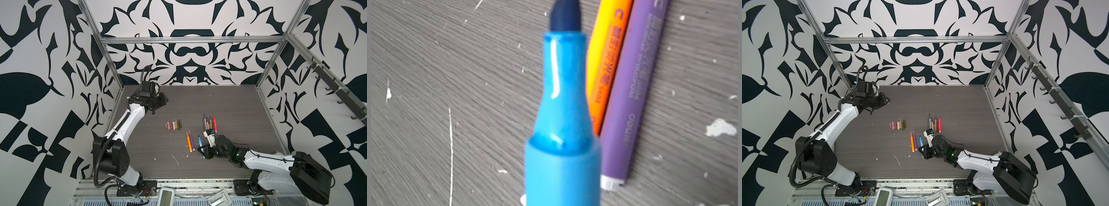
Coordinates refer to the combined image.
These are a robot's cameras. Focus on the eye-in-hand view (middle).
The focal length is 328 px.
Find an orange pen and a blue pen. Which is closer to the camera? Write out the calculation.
Orange pen: at (614, 31), depth ≈ 16.0 cm
Blue pen: at (562, 143), depth ≈ 5.5 cm
Comparison: 5.5 < 16.0
Answer: blue pen
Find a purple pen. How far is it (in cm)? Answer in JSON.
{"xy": [640, 62], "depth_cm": 14.8}
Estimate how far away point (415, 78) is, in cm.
27.8
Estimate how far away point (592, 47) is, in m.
0.163
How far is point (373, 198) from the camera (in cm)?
28.1
